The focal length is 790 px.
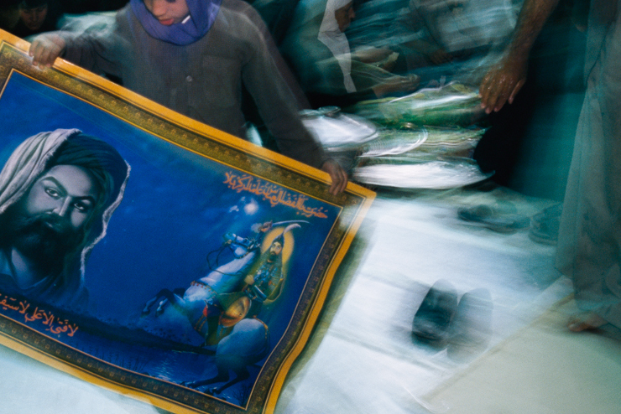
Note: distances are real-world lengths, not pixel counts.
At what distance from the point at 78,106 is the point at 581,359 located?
1.71 meters

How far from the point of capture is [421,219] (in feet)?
11.5

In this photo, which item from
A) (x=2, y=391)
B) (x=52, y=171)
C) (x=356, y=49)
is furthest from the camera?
(x=356, y=49)

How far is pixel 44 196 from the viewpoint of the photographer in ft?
5.81

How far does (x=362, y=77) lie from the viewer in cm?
326

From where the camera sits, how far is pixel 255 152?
1865 millimetres

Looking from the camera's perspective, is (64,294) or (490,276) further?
(490,276)

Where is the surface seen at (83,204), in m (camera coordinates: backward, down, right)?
(-1.80, 0.00, -0.53)

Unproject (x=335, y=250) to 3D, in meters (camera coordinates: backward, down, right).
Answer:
(-1.93, 0.10, 0.05)

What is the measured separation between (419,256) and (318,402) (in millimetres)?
1079

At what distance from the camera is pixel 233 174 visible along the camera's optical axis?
186 cm

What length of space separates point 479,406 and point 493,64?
1007 millimetres

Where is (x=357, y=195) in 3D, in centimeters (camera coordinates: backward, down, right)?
(-191, -3, 11)

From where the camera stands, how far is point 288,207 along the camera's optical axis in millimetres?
1891

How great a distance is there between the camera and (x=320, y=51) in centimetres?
311

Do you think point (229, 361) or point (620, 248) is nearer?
point (229, 361)

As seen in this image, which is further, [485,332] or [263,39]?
[485,332]

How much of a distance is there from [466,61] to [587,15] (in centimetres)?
88

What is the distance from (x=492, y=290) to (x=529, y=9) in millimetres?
1068

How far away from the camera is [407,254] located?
324cm

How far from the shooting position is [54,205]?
5.85 ft

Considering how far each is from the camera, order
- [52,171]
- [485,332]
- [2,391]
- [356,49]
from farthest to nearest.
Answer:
[356,49] > [485,332] > [2,391] > [52,171]

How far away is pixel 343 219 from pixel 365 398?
0.67m
